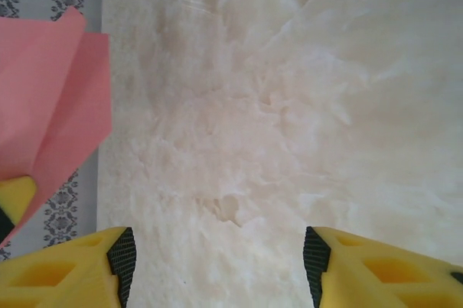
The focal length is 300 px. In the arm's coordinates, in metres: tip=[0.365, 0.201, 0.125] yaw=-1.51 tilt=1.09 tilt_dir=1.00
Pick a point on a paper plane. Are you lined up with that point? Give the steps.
Paper plane: pixel (46, 105)
Spot straight below the gripper: (402, 207)
Gap right in the picture ≈ -0.208 m
Gap up in the picture ≈ 0.070 m
Picture right, in the arm's axes = (cos(yaw), sin(yaw)) = (cos(-1.51), sin(-1.51)) = (0.061, -0.998)
Picture up, in the arm's axes = (-sin(yaw), cos(yaw)) = (0.998, 0.061)
Move = gap right * picture right + gap up * picture up = -0.208 * (0.061, -0.998) + 0.070 * (0.998, 0.061) = (0.057, 0.212) m
Target = tip + move = (0.365, 0.201) + (0.057, 0.212) = (0.422, 0.413) m
Distance to move = sqrt(0.057^2 + 0.212^2) = 0.220 m
Lined up (within 0.02 m)? 0.220 >= 0.02, so no
